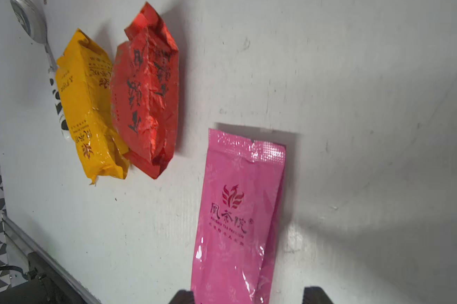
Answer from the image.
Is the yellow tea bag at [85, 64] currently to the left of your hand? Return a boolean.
True
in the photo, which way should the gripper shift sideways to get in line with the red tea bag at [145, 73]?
Left.
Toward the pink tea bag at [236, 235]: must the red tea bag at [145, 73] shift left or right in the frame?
Right.
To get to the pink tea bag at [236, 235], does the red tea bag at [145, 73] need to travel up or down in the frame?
Down.
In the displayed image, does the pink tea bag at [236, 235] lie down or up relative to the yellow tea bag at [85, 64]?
Down.
